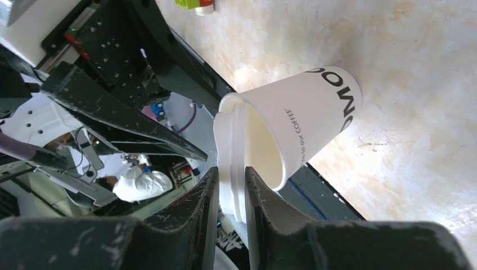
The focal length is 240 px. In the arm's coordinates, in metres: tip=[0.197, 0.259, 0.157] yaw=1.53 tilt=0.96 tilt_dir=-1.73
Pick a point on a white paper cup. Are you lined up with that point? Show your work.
White paper cup: at (297, 111)
Going straight down, the gripper lands at: (292, 136)
Error right in the image ≈ -0.011 m, ignoring height (the point only appears right of the landing spot because of the viewpoint)
Error up in the image ≈ 0.011 m
Image right, in the arm's axes = (cos(yaw), sin(yaw)) = (cos(1.53), sin(1.53)) = (0.041, 0.999)
Image up, in the arm's axes = (-sin(yaw), cos(yaw)) = (-0.999, 0.041)
Move = error right × image right + error up × image up = -0.011 × (0.041, 0.999) + 0.011 × (-0.999, 0.041) = (-0.011, -0.011) m
Goal = tip + move = (0.197, 0.259) + (-0.011, -0.011) = (0.186, 0.248) m
Distance to move = √((-0.011)² + (-0.011)²) = 0.016 m
Lined up (within 0.02 m)? 0.016 < 0.02, so yes
